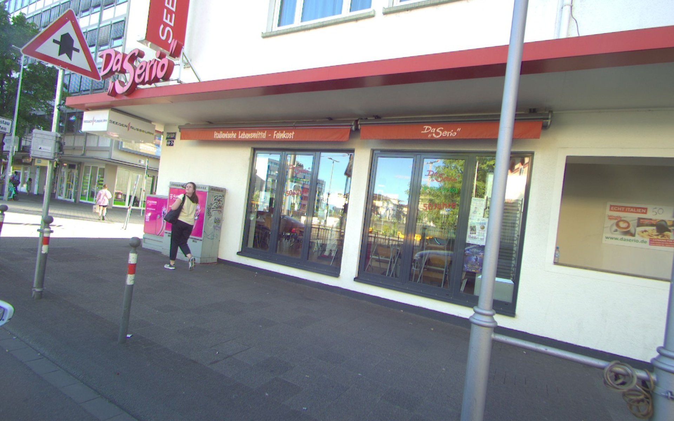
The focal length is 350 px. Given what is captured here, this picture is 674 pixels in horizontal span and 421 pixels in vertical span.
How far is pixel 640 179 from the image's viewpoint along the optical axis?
6112 mm

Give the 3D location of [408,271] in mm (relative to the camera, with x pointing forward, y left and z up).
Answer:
(6017, -1217, -858)

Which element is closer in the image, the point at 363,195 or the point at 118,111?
the point at 363,195

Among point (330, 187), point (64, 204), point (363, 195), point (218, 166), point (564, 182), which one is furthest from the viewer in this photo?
point (64, 204)

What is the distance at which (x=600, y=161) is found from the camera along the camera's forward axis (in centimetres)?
497

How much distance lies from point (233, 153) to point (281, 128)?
1761mm

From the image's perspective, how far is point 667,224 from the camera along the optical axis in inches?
231

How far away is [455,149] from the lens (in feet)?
18.7

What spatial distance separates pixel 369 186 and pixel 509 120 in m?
4.48

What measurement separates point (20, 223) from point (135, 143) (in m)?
5.56

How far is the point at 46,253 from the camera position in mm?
6999

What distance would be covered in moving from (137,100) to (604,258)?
9719 mm

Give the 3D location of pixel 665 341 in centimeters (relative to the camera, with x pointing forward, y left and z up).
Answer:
(432, -408, -146)

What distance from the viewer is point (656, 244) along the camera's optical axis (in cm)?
595

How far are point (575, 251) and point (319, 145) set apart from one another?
17.2 feet

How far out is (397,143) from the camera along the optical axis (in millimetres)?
6178

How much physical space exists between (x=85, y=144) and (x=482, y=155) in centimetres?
3011

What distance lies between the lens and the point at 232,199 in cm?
811

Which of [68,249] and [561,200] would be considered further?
[68,249]

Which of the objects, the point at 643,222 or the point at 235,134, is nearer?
the point at 643,222

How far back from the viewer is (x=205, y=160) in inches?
341

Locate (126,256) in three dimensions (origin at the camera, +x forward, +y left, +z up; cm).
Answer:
(769, 469, -79)

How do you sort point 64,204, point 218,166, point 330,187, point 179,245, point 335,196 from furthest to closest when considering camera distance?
point 64,204 → point 335,196 → point 330,187 → point 218,166 → point 179,245
